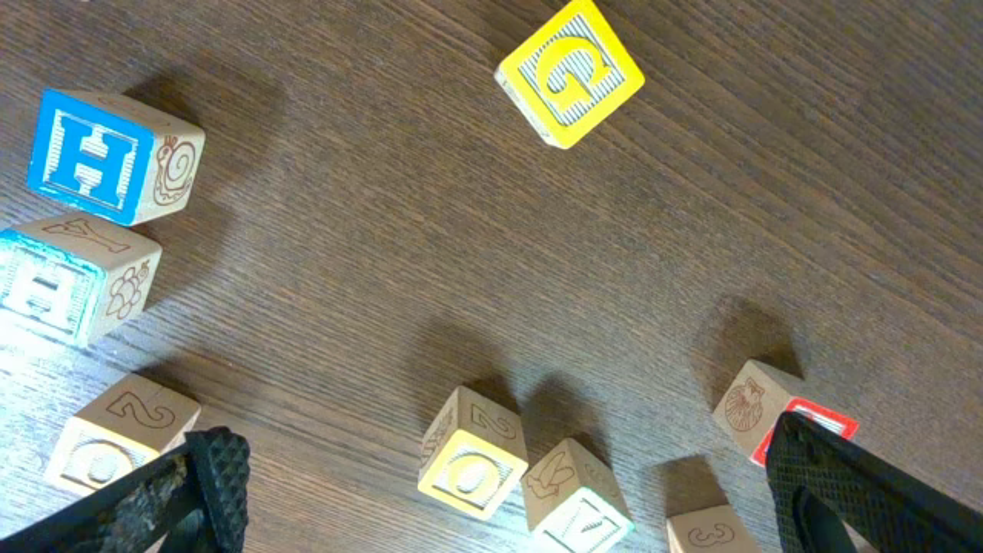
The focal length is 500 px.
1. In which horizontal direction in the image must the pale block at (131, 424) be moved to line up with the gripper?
right
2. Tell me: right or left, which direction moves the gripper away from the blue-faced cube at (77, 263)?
right
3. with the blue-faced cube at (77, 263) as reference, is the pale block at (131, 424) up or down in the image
down
